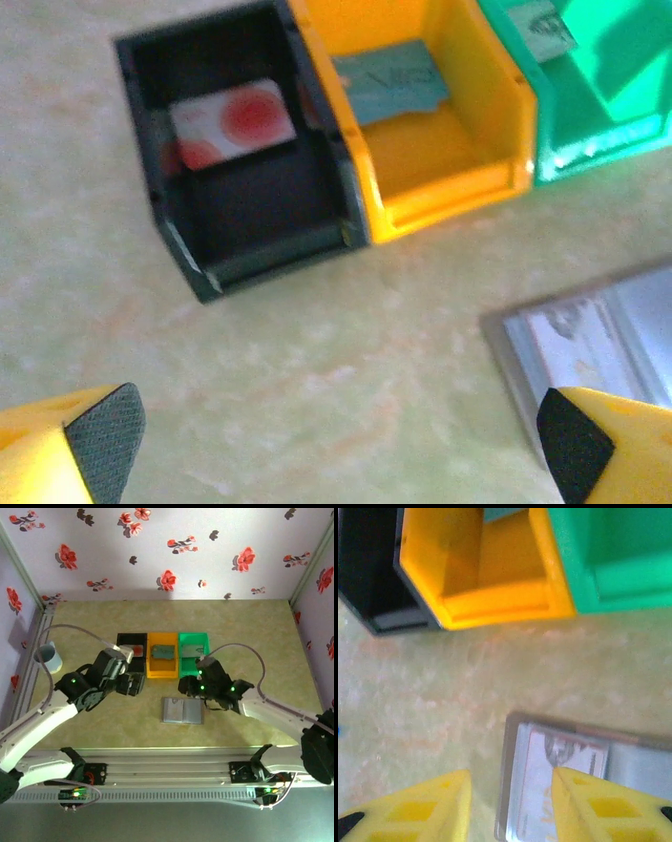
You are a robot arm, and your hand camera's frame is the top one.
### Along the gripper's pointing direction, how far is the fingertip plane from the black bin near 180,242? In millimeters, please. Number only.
143

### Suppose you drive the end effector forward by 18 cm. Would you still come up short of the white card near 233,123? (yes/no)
yes

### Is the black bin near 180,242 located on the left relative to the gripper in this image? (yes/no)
yes

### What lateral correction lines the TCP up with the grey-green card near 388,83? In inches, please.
1.4 right

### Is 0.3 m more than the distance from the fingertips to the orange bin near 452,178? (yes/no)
yes

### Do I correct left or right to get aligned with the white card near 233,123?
left

